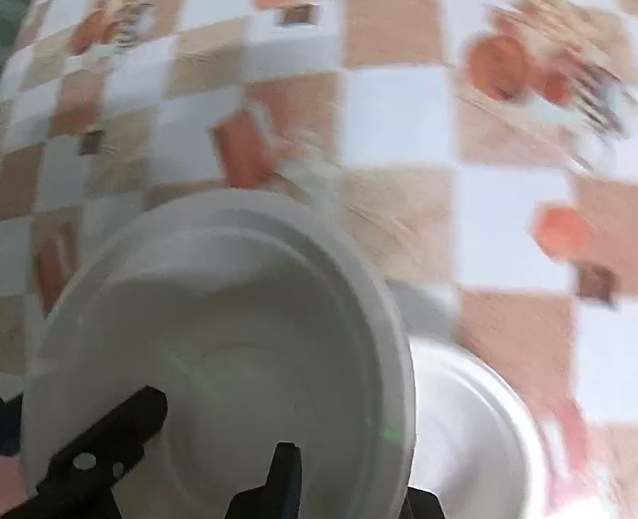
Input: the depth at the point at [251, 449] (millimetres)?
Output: 125 mm
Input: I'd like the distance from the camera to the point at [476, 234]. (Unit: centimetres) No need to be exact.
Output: 20 cm
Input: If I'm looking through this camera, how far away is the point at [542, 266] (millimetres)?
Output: 188 mm
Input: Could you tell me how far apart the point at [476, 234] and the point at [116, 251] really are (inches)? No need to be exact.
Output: 6 in
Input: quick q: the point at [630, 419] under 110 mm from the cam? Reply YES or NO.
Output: NO
